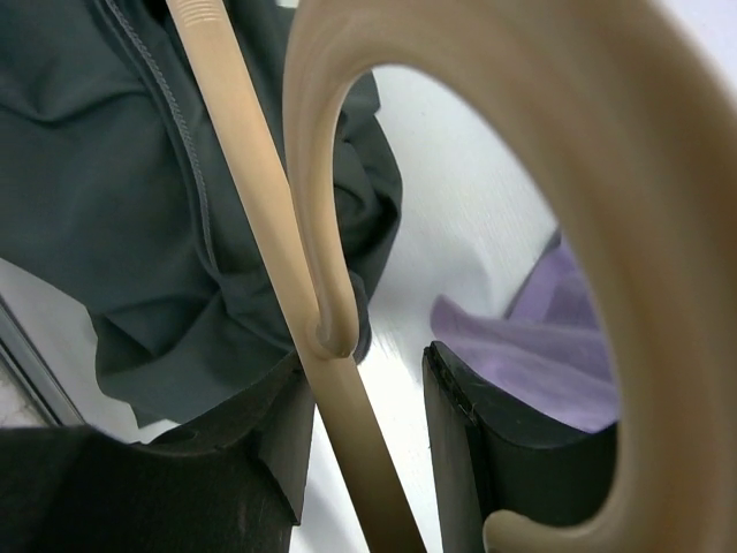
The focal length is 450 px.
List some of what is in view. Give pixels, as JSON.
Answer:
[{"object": "hanger", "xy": [248, 196]}]

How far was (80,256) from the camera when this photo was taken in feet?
0.779

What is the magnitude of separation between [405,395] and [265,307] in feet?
0.488

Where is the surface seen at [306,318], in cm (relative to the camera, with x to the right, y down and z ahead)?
(-1.7, 1.0, 11.6)

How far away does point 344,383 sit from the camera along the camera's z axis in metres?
0.116

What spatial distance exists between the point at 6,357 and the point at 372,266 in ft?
0.735

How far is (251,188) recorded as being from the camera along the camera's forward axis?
120 mm

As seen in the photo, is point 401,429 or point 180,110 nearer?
point 180,110

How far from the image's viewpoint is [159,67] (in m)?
0.247

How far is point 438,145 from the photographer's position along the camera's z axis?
1.122ft

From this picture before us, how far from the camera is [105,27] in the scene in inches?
9.15

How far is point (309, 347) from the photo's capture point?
0.116 metres

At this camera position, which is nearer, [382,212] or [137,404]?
[137,404]

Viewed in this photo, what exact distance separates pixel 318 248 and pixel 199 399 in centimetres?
15.2

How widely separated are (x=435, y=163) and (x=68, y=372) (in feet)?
0.925

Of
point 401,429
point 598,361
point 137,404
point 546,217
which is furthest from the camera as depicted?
point 546,217

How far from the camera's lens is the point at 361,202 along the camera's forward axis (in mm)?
292

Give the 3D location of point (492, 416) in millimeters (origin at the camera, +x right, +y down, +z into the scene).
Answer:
(22, 25, 84)
